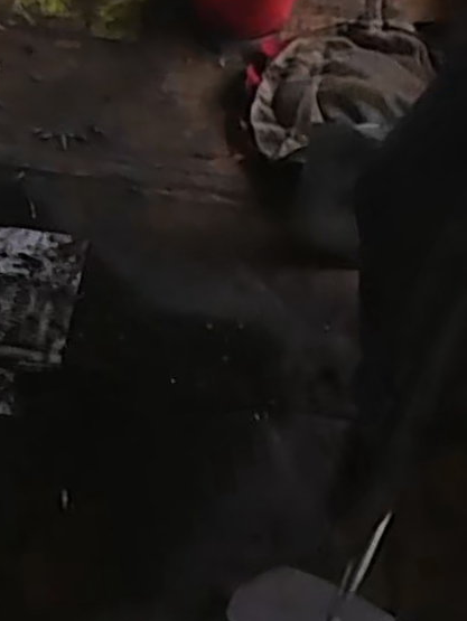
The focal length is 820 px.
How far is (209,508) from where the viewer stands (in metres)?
0.336

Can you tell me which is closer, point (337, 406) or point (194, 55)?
point (337, 406)

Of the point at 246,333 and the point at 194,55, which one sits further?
the point at 194,55

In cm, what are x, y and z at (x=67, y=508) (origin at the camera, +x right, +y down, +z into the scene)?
(-6.8, 8.1, 33.1)

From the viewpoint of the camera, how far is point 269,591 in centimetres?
29.7

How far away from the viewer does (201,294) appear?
392 mm

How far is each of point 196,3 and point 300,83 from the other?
107 millimetres

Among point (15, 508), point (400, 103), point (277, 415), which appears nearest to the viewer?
point (15, 508)

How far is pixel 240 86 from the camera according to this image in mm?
473

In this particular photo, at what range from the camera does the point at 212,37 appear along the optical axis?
49.9cm

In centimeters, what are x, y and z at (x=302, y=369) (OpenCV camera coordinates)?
(3.1, 2.7, 37.6)

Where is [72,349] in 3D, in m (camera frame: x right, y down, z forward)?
(-0.074, 0.018, 0.370)

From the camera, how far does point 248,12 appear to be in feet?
1.592

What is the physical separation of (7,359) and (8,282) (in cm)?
4.3

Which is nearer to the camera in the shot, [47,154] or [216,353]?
[216,353]

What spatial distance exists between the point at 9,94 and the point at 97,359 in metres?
0.178

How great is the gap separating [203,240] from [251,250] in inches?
0.96

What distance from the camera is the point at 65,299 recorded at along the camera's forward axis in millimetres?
384

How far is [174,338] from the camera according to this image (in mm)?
379

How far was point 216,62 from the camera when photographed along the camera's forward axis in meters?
0.488

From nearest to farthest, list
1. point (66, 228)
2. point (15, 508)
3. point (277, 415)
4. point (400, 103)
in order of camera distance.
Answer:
point (15, 508) < point (277, 415) < point (66, 228) < point (400, 103)

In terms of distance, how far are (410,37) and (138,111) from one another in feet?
0.552

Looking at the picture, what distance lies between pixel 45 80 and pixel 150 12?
0.090 metres
